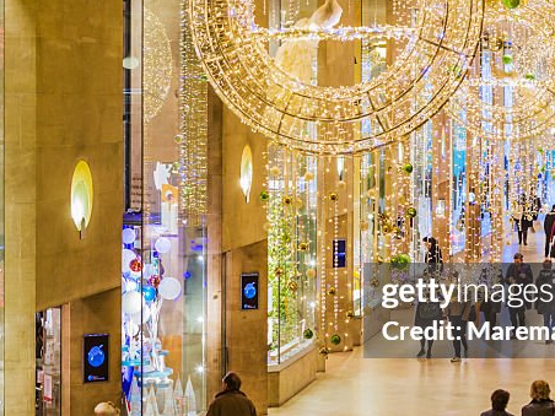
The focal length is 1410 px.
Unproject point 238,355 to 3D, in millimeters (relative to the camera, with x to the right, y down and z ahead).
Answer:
(-412, 1565, 14994)

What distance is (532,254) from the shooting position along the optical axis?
101ft

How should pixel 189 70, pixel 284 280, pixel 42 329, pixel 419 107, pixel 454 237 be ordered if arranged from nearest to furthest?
pixel 419 107, pixel 42 329, pixel 189 70, pixel 284 280, pixel 454 237

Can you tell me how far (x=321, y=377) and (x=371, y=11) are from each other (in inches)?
223

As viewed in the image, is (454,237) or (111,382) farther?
(454,237)

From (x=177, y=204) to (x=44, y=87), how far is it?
319cm

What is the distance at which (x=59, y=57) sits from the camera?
10.2m

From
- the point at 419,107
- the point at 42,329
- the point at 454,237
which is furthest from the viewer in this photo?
the point at 454,237

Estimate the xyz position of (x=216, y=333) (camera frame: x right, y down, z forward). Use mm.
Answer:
(-614, 1261, 14206)

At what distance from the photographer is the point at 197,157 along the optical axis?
13.5 metres

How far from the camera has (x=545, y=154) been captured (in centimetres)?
3006

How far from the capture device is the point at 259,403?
15.1 m

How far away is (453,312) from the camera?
52.5 ft

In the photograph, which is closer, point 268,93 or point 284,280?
point 268,93

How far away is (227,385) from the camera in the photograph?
36.0 ft

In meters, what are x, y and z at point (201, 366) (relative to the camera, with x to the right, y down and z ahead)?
(-0.74, 1.54, 13.73)

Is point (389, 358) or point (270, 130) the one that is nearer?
point (270, 130)

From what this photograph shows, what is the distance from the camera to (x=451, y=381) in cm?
1685

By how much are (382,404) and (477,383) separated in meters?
1.69

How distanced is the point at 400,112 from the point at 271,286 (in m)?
10.7

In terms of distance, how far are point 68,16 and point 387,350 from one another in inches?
410

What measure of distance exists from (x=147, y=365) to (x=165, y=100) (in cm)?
238

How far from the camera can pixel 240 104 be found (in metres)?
5.93
